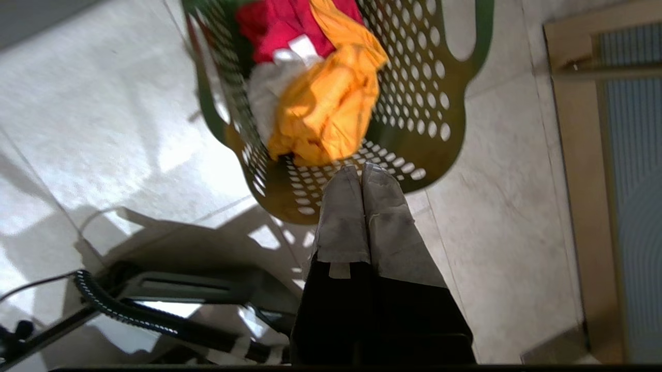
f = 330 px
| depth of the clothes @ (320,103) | 53cm |
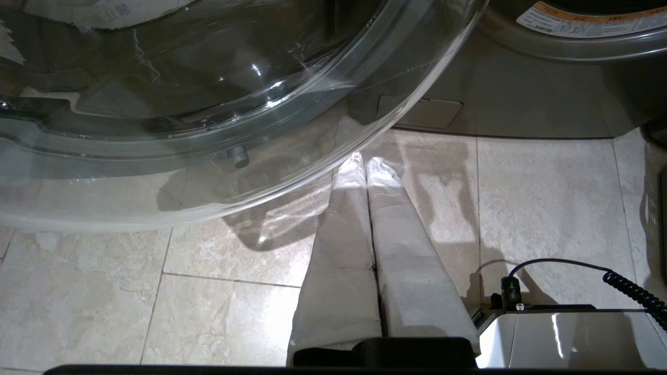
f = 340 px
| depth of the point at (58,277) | 71cm |
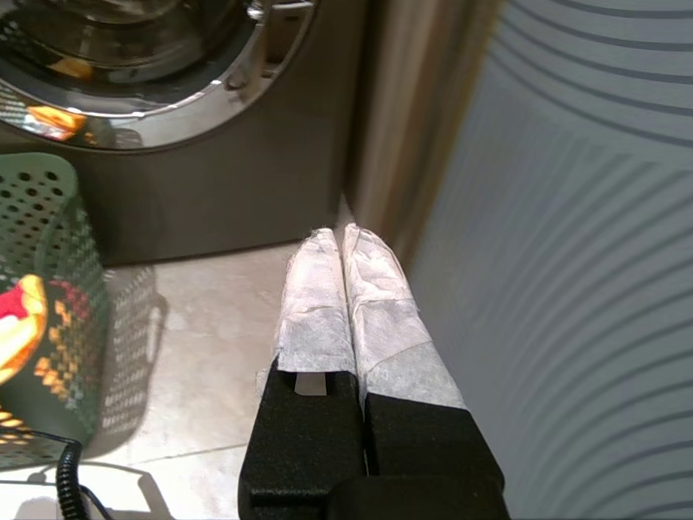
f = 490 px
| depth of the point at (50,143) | 67cm |
